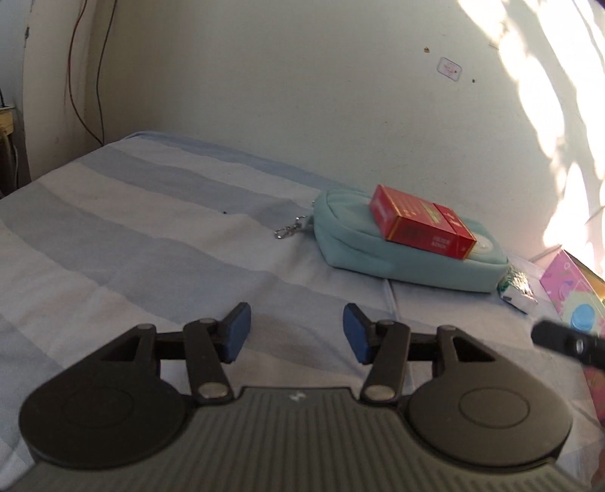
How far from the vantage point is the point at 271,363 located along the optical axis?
0.15 m

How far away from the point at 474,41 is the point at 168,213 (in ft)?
1.41

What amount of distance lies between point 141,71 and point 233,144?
0.20 metres

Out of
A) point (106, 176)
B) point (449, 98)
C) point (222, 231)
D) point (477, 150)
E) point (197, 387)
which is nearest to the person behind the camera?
point (197, 387)

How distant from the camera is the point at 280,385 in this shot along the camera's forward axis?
136 millimetres

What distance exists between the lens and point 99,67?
12.64 inches

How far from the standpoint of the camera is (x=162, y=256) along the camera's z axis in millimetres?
186

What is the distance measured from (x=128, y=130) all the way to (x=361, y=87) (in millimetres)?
376

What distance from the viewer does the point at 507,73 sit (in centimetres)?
25.8

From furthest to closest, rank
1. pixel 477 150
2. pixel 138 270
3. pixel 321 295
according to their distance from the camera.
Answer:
pixel 477 150 > pixel 321 295 > pixel 138 270

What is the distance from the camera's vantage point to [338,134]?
363 mm

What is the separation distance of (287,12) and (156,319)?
374 millimetres

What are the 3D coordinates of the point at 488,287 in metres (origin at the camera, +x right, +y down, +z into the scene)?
(0.203, 0.045, 0.246)

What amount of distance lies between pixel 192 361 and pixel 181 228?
0.539ft

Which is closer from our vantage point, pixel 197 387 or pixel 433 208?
pixel 197 387

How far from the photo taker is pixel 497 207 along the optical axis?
375 mm

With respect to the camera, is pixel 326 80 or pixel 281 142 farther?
pixel 281 142

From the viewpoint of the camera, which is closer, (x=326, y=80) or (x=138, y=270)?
(x=138, y=270)

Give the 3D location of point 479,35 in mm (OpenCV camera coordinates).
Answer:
(248, -283, 239)

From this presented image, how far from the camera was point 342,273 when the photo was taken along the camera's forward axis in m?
0.23

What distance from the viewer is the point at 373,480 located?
35 mm

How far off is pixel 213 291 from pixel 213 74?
0.32 metres

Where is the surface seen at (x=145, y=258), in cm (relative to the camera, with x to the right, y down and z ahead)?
(-10.6, 1.0, 18.0)
